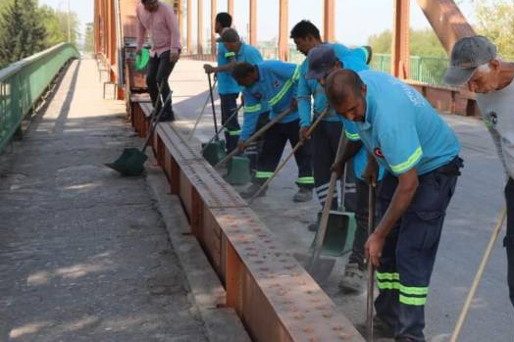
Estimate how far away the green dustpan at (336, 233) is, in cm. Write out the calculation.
Opposite edges: (344, 211), (334, 256)
True span ~ 28.6 cm
Span in pixels = sqrt((344 - 334)**2 + (256 - 211)**2) = 46 px
Focal length ~ 890 px
Depth = focal length * true span / span in pixels = 890 * 28.6 / 46 = 553.3 cm
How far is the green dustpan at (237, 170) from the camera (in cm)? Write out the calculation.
Opposite edges: (237, 155), (237, 185)
True span ~ 29.7 cm
Span in pixels = 185 - 155 = 30 px
Depth = focal length * true span / span in pixels = 890 * 29.7 / 30 = 881.1 cm
